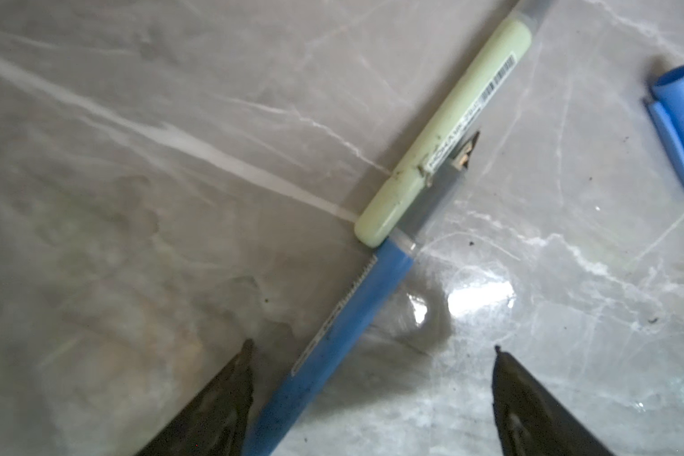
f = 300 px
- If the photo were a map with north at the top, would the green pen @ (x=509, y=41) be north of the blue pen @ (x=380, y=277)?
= yes
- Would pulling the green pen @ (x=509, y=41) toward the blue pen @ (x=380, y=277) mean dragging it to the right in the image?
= no
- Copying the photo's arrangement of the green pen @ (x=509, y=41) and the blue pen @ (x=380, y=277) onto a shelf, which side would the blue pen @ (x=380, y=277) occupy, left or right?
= left
